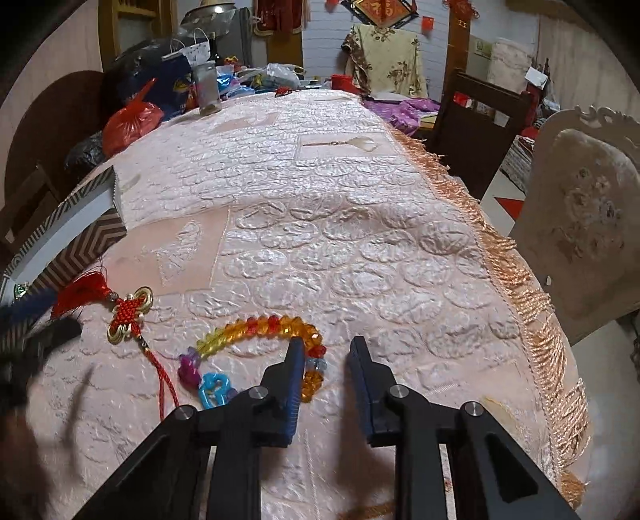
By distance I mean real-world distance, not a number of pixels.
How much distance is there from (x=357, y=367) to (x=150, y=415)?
12.0cm

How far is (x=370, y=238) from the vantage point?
18.0 centimetres

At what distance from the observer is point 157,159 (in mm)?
340

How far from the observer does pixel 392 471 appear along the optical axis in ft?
0.29

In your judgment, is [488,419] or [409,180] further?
[409,180]

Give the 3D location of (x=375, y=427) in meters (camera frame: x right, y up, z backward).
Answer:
(0.016, -0.044, -0.065)

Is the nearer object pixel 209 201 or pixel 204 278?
pixel 204 278

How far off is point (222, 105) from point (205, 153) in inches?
17.85

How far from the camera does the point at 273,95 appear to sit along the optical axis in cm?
59.0

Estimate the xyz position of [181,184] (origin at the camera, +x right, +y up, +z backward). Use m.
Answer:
(-0.177, 0.125, -0.255)

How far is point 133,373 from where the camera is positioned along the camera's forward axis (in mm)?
115

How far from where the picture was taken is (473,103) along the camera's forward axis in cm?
198.7

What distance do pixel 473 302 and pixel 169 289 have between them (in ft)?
0.69

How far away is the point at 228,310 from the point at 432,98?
3444 millimetres

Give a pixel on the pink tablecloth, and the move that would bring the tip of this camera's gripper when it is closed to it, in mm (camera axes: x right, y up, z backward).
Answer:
(320, 239), offset (-3, 69, -50)

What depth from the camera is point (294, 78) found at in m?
0.64

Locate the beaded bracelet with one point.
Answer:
[260, 327]

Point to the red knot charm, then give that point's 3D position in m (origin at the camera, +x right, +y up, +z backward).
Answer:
(130, 314), at (-0.136, -0.022, -0.135)

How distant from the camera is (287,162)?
10.45 inches

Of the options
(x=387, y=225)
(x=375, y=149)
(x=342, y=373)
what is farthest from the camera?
(x=375, y=149)
